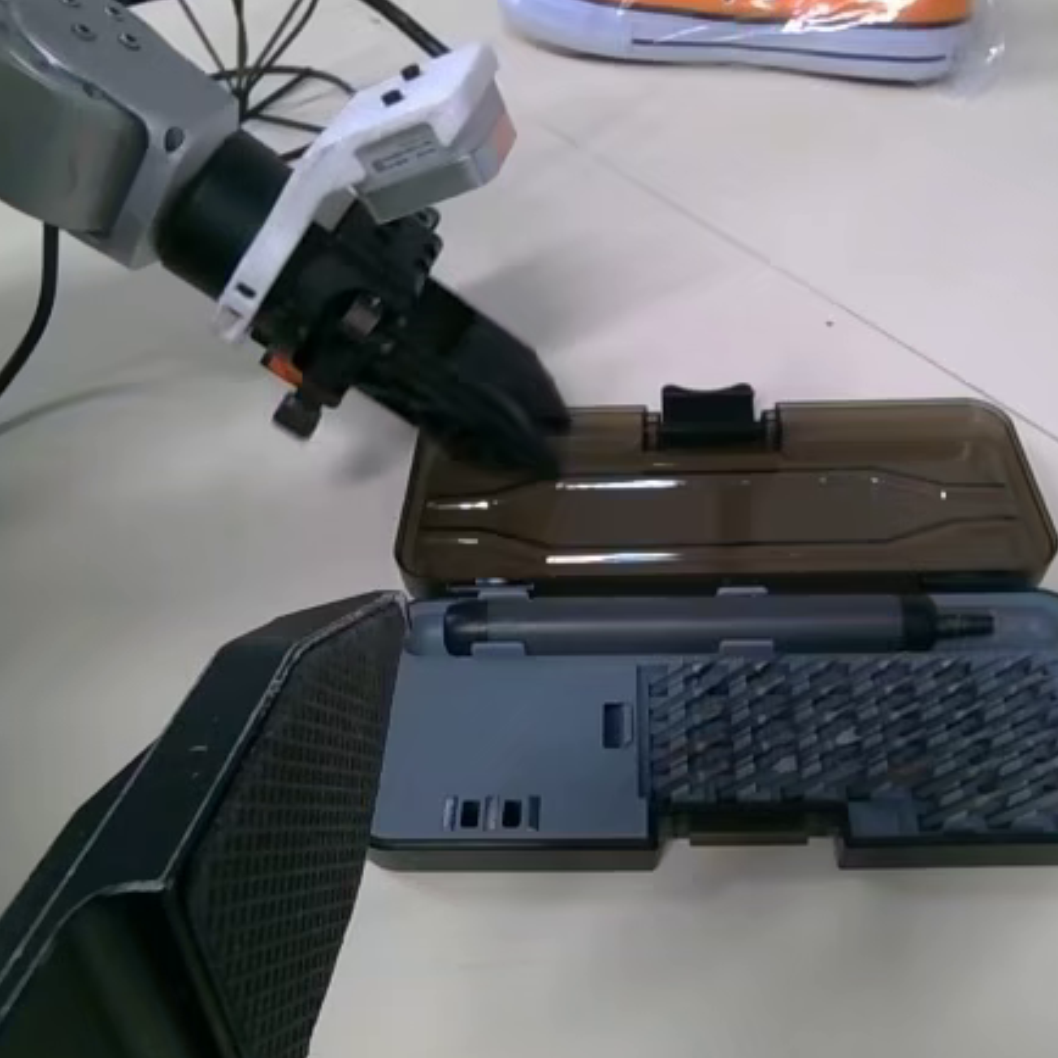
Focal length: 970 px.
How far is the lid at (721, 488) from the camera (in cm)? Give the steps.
Actual size ~ 21.0 cm
Edge pixels: (410, 491), (1034, 485)
Apparent size = sqrt((1034 - 410)**2 + (491 - 485)**2) = 624 px
Depth = focal length * actual size / apparent size = 970 * 21.0 / 624 = 32.6 cm
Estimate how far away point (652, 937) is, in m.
0.230
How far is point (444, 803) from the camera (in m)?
0.244
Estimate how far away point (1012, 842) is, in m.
0.232
